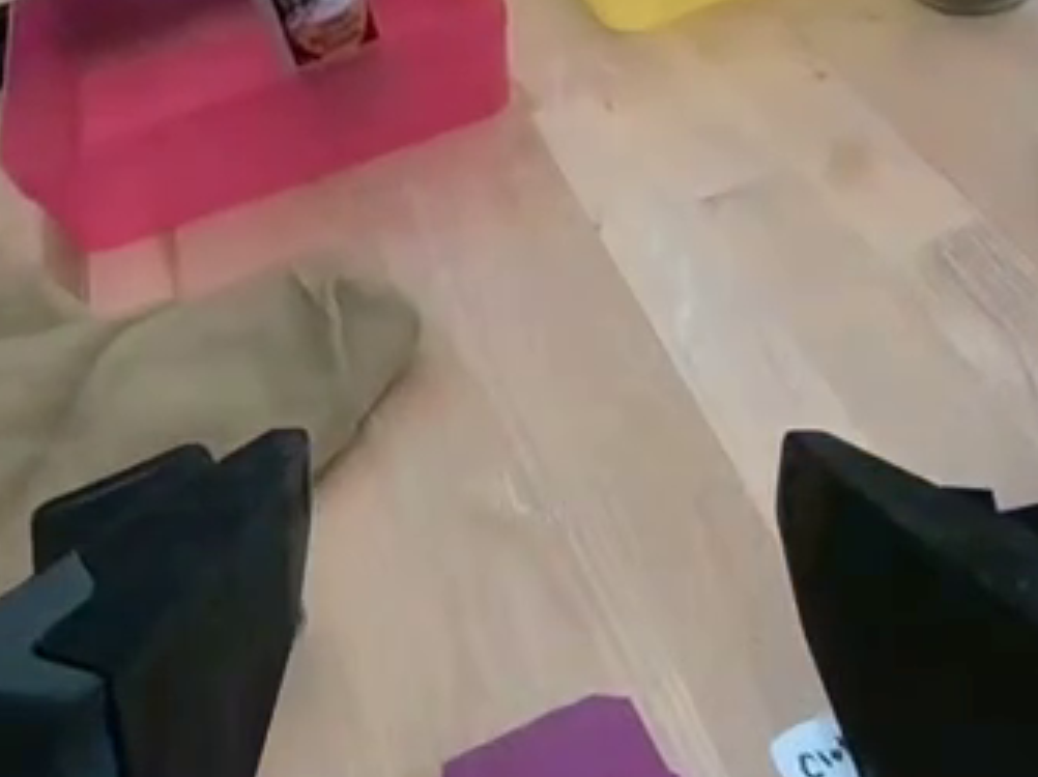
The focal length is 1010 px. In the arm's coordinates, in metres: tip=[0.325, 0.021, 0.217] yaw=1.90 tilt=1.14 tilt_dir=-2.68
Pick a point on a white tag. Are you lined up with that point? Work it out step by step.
White tag: pixel (806, 753)
Where the gripper would land if lowered vertically: below the image
Gap right in the image ≈ 0.030 m
Gap up in the image ≈ 0.044 m
Image right, in the arm's axes = (cos(yaw), sin(yaw)) = (cos(1.90), sin(1.90)) = (-0.323, 0.946)
Image up, in the arm's axes = (-sin(yaw), cos(yaw)) = (-0.946, -0.323)
Move = gap right × image right + gap up × image up = 0.030 × (-0.323, 0.946) + 0.044 × (-0.946, -0.323) = (-0.051, 0.014) m
New position = tip + move = (0.325, 0.021) + (-0.051, 0.014) = (0.274, 0.035) m
Length of the move = √((-0.051)² + 0.014²) = 0.053 m
Lined up (within 0.02 m)? 0.053 ≥ 0.02, so no
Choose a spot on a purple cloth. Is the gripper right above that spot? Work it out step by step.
Purple cloth: pixel (573, 756)
Where the gripper would land if lowered vertically: below the image
Gap right in the image ≈ -0.034 m
Gap up in the image ≈ 0.041 m
Image right, in the arm's axes = (cos(yaw), sin(yaw)) = (cos(1.90), sin(1.90)) = (-0.323, 0.946)
Image up, in the arm's axes = (-sin(yaw), cos(yaw)) = (-0.946, -0.323)
Move = gap right × image right + gap up × image up = -0.034 × (-0.323, 0.946) + 0.041 × (-0.946, -0.323) = (-0.028, -0.045) m
New position = tip + move = (0.325, 0.021) + (-0.028, -0.045) = (0.297, -0.024) m
Length of the move = √((-0.028)² + (-0.045)²) = 0.053 m
Lined up (within 0.02 m)? 0.053 ≥ 0.02, so no
